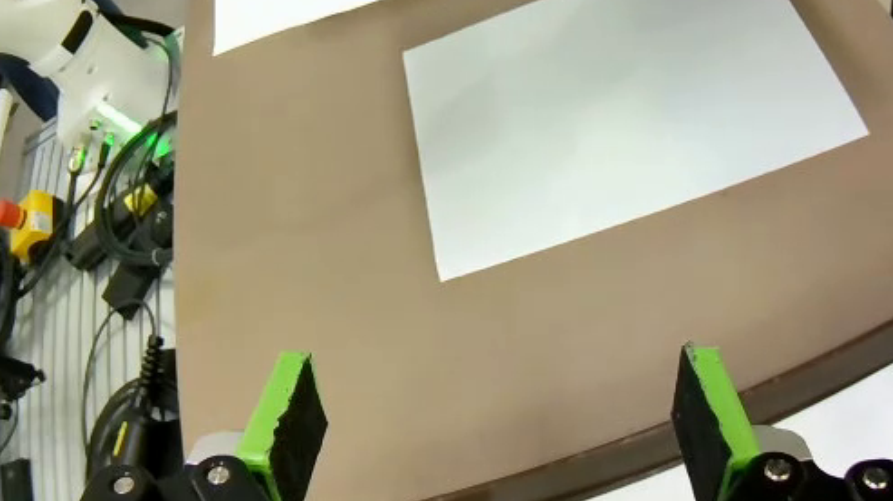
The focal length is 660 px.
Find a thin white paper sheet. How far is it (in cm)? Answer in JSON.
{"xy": [665, 82], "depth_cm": 44.3}
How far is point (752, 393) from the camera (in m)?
0.307
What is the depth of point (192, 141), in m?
0.576
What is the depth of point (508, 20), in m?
0.517
